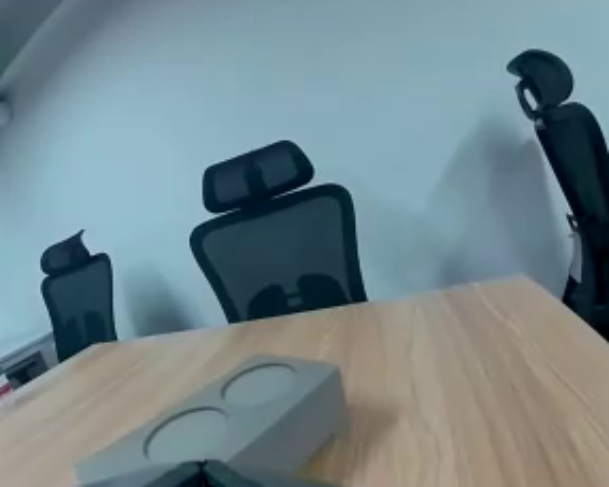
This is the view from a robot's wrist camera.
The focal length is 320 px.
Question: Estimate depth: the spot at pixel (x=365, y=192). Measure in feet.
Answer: 4.6 ft.

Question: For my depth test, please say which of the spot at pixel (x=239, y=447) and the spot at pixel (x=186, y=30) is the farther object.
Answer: The spot at pixel (x=186, y=30).

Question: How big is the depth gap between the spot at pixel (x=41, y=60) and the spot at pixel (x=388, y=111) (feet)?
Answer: 0.8 ft.

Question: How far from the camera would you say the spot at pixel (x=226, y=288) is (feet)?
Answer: 3.3 ft.

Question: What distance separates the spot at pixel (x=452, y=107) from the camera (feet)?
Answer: 4.3 ft.

